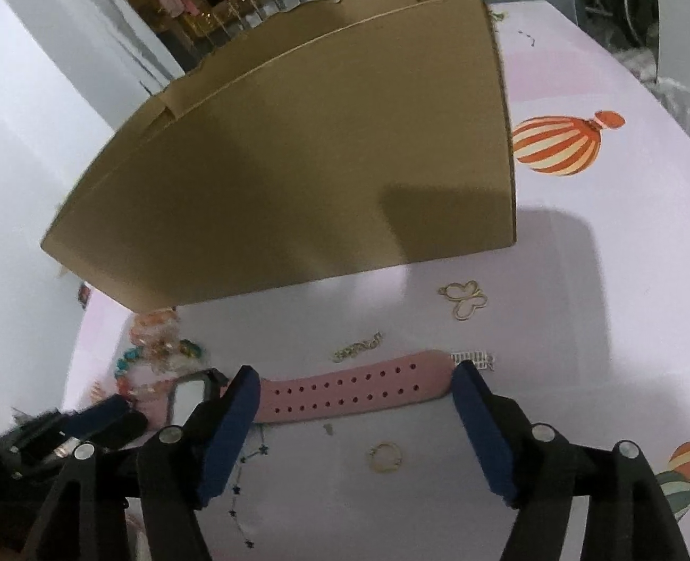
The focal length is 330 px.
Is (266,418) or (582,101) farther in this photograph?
(582,101)

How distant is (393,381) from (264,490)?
0.081m

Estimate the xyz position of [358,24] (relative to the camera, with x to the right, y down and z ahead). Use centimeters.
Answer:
(0.3, -6.3, 6.3)

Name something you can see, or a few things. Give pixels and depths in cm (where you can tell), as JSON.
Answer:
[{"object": "small ring", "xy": [384, 456]}, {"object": "butterfly charm", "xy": [465, 300], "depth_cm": 13.5}]

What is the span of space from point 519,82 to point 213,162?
23.7cm

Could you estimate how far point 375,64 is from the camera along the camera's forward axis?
0.238 ft

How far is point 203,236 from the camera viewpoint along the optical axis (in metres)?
0.145

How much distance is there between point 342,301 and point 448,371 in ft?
0.212

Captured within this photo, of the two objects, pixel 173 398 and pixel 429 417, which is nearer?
pixel 429 417

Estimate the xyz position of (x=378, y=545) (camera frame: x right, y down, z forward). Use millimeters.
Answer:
(13, 103, 96)

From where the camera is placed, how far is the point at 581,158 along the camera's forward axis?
142mm

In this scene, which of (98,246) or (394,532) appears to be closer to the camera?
(394,532)

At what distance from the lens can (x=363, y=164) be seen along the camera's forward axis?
10.5 centimetres

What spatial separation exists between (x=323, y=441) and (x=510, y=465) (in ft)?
0.292

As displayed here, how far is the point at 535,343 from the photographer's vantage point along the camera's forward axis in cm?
11.2

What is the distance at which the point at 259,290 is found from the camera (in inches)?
7.49

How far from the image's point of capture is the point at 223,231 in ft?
0.461

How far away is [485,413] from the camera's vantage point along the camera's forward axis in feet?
0.256
